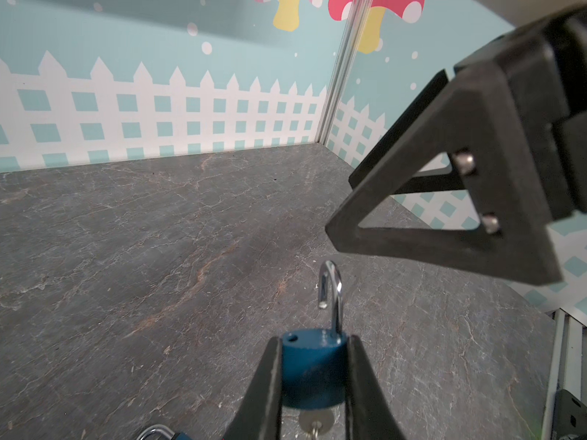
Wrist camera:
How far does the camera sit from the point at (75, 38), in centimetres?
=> 39.8 centimetres
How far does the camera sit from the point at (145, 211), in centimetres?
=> 41.5 centimetres
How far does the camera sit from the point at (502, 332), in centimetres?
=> 39.2 centimetres
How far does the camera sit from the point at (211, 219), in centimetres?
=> 43.6 centimetres
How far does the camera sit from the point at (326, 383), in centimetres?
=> 8.8 centimetres
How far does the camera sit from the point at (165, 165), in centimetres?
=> 51.4 centimetres
